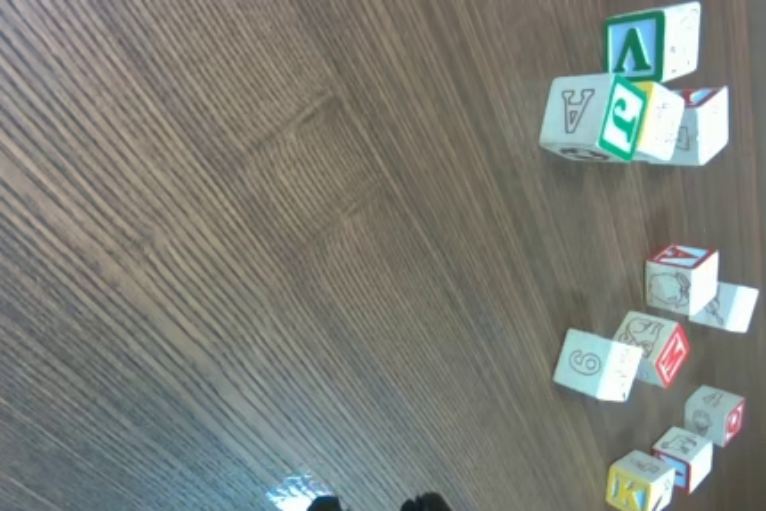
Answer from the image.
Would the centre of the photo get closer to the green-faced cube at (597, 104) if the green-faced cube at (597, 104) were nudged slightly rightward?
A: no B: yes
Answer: A: no
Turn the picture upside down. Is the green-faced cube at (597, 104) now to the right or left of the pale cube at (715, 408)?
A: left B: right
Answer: B: right
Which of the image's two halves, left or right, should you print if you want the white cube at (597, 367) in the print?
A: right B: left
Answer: A: right
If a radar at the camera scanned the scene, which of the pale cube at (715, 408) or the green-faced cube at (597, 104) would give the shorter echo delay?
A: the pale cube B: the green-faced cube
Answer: B: the green-faced cube
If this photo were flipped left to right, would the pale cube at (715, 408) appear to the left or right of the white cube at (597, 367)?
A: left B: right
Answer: A: left
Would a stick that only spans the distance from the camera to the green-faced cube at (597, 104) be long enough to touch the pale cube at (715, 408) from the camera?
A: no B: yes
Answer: A: no
